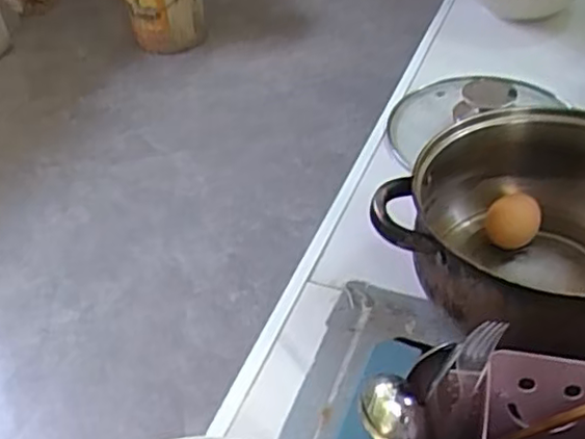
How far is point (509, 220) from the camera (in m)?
0.59
